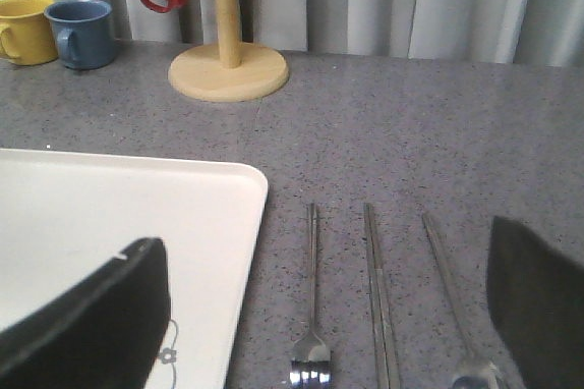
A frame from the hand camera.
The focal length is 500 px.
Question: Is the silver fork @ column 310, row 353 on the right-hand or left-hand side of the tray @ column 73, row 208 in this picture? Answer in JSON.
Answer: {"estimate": "right"}

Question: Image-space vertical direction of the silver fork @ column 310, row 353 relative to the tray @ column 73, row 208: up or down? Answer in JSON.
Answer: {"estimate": "down"}

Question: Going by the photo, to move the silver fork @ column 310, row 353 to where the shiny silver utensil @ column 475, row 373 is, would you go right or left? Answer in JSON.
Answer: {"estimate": "right"}

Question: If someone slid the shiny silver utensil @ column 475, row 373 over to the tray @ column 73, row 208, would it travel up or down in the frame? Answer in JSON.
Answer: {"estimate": "up"}

